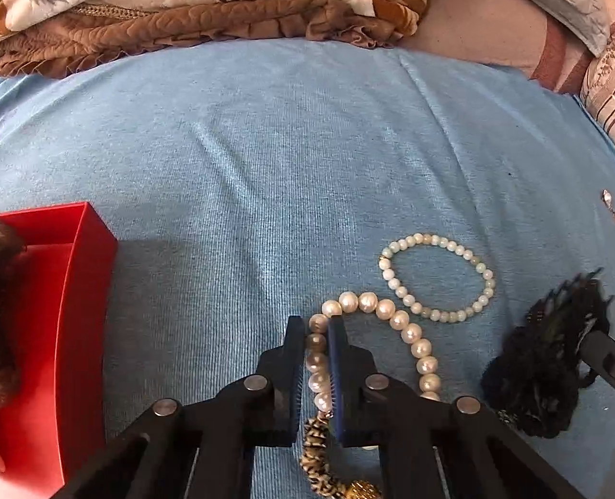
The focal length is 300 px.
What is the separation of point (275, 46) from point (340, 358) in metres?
0.295

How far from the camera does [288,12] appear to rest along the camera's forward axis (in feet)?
0.786

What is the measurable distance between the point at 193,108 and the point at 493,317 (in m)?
0.242

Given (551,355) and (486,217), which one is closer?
(551,355)

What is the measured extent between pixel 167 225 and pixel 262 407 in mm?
112

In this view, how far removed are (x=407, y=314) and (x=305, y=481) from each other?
0.092 m

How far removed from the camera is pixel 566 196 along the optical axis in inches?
7.66

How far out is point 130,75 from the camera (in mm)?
210

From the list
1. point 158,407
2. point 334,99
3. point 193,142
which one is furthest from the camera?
point 334,99

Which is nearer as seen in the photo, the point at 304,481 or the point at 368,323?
the point at 304,481

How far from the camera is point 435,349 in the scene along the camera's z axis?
130 mm

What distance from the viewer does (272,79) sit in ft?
0.702

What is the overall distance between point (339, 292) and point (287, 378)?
2.50 inches

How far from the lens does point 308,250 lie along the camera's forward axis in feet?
0.483

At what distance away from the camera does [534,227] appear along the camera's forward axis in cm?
17.2

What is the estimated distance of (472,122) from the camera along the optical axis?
220 millimetres

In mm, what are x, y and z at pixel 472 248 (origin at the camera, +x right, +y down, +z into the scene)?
(100, -1, 158)

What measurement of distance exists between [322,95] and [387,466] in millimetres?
231

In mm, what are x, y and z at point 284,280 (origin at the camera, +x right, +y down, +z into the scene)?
(-11, 15, 139)

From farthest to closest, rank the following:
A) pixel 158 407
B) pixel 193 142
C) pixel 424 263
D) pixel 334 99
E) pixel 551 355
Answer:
pixel 334 99 > pixel 193 142 > pixel 424 263 > pixel 551 355 > pixel 158 407

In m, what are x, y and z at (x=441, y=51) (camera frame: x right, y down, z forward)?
(0.184, -0.275, 0.309)

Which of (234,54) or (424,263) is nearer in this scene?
(424,263)

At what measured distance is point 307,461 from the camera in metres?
0.099
